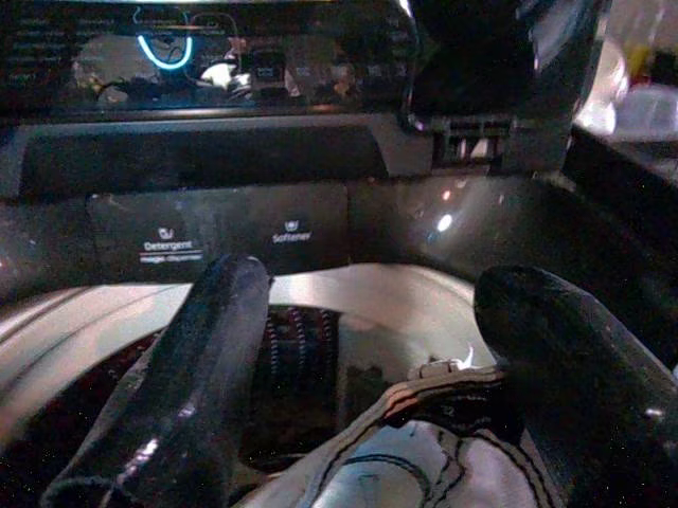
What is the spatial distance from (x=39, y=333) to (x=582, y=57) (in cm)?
45.8

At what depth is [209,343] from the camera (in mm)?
66

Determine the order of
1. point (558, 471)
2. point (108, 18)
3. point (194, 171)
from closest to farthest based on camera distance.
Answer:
point (558, 471) < point (108, 18) < point (194, 171)

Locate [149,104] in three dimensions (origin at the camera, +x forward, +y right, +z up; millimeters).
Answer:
(284, -126, 96)

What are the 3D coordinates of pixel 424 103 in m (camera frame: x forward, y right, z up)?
(0.308, 0.061, 0.105)

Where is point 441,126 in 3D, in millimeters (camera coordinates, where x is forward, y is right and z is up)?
(317, 75, 91)

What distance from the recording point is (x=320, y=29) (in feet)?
0.900

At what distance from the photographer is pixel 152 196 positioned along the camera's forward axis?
1.046 ft

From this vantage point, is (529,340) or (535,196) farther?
(535,196)

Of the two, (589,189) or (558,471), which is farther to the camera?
(589,189)

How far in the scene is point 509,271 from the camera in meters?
0.092

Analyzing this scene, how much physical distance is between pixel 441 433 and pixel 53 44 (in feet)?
0.968

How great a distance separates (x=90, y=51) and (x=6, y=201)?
122 mm

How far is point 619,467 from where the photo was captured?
5.9cm

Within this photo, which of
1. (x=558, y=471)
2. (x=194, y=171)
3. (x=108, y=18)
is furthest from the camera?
(x=194, y=171)

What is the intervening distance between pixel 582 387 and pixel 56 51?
312mm

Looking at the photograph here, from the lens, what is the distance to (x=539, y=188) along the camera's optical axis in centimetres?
36.6

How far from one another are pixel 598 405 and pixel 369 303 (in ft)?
1.170

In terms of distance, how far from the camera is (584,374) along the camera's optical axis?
65 millimetres

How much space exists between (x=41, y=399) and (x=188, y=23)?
0.313m

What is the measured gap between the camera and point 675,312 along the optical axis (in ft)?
0.836

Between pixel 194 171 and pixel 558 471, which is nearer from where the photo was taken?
pixel 558 471

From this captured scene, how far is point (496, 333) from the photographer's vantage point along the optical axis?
9.2cm
